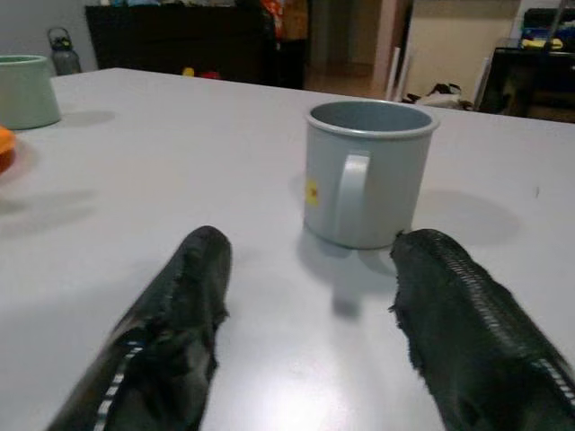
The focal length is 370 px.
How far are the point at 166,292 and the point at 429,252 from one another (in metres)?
0.055

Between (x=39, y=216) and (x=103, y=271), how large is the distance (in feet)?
0.328

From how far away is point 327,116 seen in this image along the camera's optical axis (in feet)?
0.824

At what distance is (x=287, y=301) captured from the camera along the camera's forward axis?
0.197 m

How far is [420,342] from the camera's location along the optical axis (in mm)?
78

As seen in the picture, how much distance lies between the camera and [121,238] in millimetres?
251

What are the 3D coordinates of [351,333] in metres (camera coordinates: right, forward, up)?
(0.032, 0.178, -0.059)

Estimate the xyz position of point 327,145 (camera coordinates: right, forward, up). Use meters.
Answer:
(0.024, 0.212, 0.038)

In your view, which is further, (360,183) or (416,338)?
(360,183)

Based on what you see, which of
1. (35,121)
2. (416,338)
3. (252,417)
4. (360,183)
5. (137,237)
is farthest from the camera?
(35,121)

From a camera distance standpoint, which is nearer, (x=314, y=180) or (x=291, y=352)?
(x=291, y=352)

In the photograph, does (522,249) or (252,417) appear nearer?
(252,417)

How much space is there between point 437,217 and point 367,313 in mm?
116

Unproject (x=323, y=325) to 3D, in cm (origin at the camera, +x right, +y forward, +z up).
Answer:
(1.9, 18.3, -5.7)

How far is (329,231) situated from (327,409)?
0.371 ft

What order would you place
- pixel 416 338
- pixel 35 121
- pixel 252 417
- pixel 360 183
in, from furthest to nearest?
pixel 35 121 → pixel 360 183 → pixel 252 417 → pixel 416 338

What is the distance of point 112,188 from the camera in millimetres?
315

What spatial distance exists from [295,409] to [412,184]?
5.64 inches

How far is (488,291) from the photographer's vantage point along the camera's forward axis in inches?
2.59

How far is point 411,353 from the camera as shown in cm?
8.6

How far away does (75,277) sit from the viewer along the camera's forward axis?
0.216 m

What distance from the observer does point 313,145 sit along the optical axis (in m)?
0.224

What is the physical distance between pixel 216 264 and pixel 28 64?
512 millimetres
